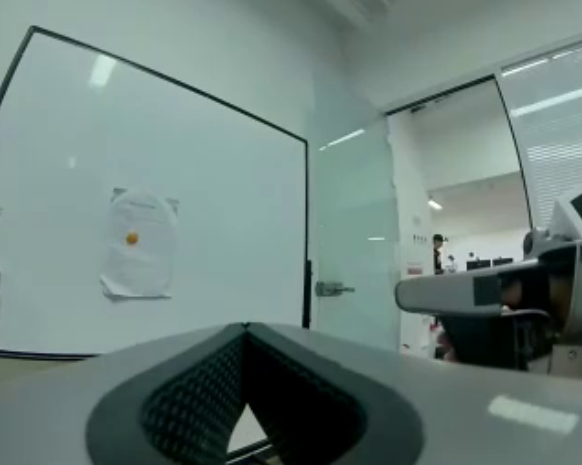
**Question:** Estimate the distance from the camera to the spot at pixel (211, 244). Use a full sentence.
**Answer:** The distance from the camera to the spot at pixel (211, 244) is 0.9 m.

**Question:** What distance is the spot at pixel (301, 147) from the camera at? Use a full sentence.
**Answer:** The spot at pixel (301, 147) is at a depth of 1.3 m.

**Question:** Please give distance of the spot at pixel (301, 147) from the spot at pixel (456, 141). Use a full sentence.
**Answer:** The spot at pixel (456, 141) lies at a distance from the spot at pixel (301, 147) of about 3.1 m.

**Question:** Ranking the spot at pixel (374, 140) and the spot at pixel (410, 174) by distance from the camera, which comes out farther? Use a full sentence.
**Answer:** Of the spot at pixel (374, 140) and the spot at pixel (410, 174), the one sitting further away is the spot at pixel (410, 174).

